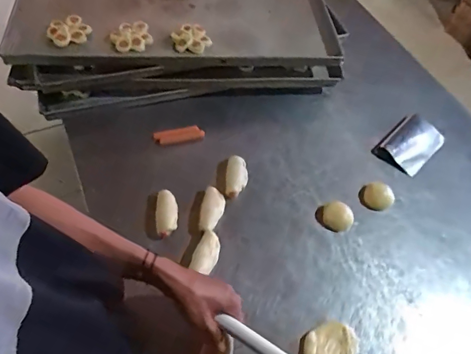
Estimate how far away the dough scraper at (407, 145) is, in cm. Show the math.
Edge pixels: (429, 122), (390, 164)
True size ≈ 12.9 cm
Size in pixels = √((429 − 390)² + (164 − 122)²) = 57 px
Focal length ≈ 390 px
Distance from the camera = focal length × true size ÷ size in pixels = 390 × 12.9 ÷ 57 = 88.3 cm
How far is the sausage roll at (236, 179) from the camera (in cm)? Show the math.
Edge pixels: (236, 155), (235, 197)
True size ≈ 8.4 cm
Size in pixels = √((236 − 235)² + (197 − 155)²) = 42 px
Distance from the camera = focal length × true size ÷ size in pixels = 390 × 8.4 ÷ 42 = 78.0 cm
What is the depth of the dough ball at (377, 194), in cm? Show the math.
Edge pixels: (363, 196), (394, 196)
True size ≈ 6.5 cm
Size in pixels = 394 − 363 = 31 px
Distance from the camera = focal length × true size ÷ size in pixels = 390 × 6.5 ÷ 31 = 81.8 cm
